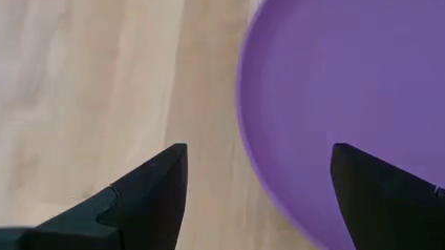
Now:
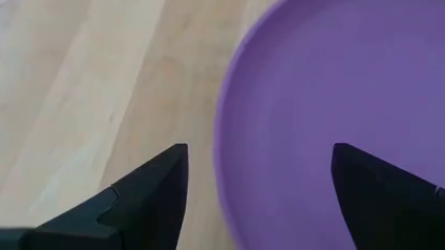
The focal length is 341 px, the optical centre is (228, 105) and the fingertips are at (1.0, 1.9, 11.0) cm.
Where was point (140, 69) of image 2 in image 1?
[176, 54]
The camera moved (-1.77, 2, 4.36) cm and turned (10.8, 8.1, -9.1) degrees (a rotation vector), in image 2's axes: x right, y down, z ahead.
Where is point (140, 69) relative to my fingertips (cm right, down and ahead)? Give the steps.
Match in image 1: (176, 54)
Lens distortion: small
With the camera's turn undone = (176, 54) rotated by (-10.8, -8.1, 9.1) degrees = (130, 106)
Shift in y = 106 - 69 = 37 px
Pixels from centre = 106 - 105 = 1 px
Depth = (focal length * move down - pixels from centre * move ahead) / shift = (341 * 2 - 1 * 4.36) / 37 = (682 - 4.36) / 37 = 677.64 / 37 = 18.3 cm
Right of the camera = (x - centre x) * depth / focal length = (140 - 228) * 18.3 / 341 = -4.7 cm
Down from the camera = (y - centre y) * depth / focal length = (69 - 105) * 18.3 / 341 = -1.9 cm
Offset = (right, down, depth) - fingertips = (-4.7, -1.9, 18.3) - (1.0, 1.9, 11.0) = (-5.7, -3.8, 7.3) cm
Between the fingers? no
